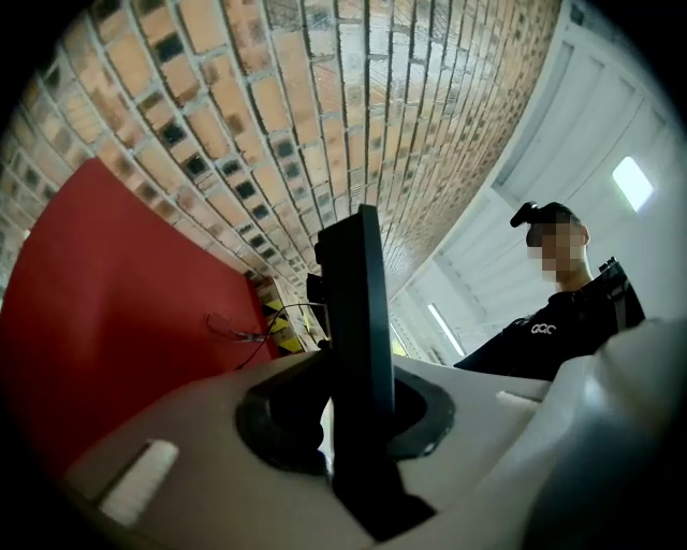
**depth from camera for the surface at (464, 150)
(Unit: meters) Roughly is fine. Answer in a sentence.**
The range from the camera to the surface at (464, 150) is 0.57m.

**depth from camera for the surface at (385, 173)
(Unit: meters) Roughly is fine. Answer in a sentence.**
The range from the camera to the surface at (385, 173) is 0.51m.

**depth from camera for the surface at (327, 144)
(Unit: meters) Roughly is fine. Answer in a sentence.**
The range from the camera to the surface at (327, 144) is 0.34m.

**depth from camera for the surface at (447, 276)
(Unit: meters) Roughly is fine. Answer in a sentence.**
The range from the camera to the surface at (447, 276) is 2.50m.

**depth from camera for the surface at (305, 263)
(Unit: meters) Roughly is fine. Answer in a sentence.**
The range from the camera to the surface at (305, 263) is 0.73m.

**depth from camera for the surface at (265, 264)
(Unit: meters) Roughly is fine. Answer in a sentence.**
The range from the camera to the surface at (265, 264) is 0.59m.

